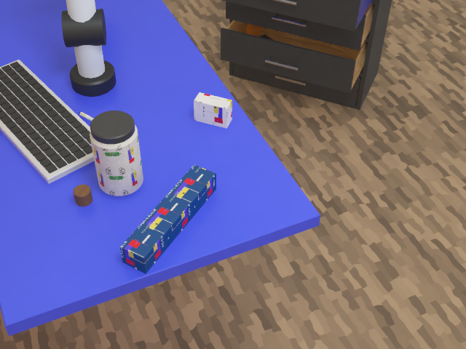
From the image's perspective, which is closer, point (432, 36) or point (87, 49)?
point (87, 49)

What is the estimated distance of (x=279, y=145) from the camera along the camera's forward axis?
2542 mm

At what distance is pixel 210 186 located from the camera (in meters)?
1.118

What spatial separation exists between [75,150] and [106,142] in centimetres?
16.9

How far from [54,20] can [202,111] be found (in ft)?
1.657

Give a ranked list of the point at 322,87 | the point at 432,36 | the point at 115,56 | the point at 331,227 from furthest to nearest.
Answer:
the point at 432,36, the point at 322,87, the point at 331,227, the point at 115,56

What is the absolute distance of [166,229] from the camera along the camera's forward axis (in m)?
1.028

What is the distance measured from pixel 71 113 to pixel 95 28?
0.167m

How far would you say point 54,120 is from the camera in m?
1.247

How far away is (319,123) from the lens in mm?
2636

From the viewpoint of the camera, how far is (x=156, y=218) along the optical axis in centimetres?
104.4

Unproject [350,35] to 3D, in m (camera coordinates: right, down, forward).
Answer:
(0.424, -0.502, 2.381)

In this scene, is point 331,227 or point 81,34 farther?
point 331,227

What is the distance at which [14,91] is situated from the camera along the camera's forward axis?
4.292ft

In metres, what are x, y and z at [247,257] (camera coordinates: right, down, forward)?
(0.049, 0.270, 2.156)

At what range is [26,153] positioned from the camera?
1.185 metres

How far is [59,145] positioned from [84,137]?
47mm
